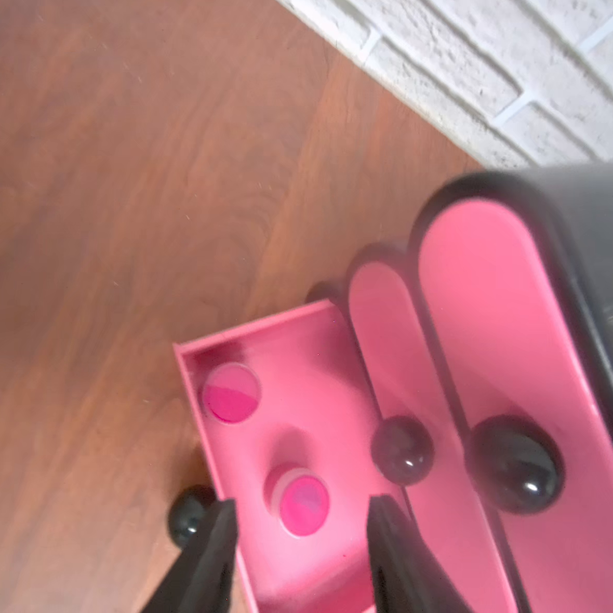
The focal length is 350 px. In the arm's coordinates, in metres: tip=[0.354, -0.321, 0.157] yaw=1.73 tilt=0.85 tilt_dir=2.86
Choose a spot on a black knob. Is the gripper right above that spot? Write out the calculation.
Black knob: pixel (408, 436)
Spot straight below the gripper: (212, 454)
Gap right in the picture ≈ 0.080 m
Gap up in the picture ≈ 0.011 m
Picture right, in the arm's axes = (cos(yaw), sin(yaw)) = (cos(1.73), sin(1.73)) = (-0.159, 0.987)
Picture up, in the arm's axes = (-sin(yaw), cos(yaw)) = (-0.987, -0.159)
Move = gap right · picture right + gap up · picture up = 0.080 · (-0.159, 0.987) + 0.011 · (-0.987, -0.159) = (-0.024, 0.077) m
New position = tip + move = (0.354, -0.321) + (-0.024, 0.077) = (0.330, -0.244) m
Length of the move = √((-0.024)² + 0.077²) = 0.081 m
Lined up (within 0.02 m)? 0.081 ≥ 0.02, so no
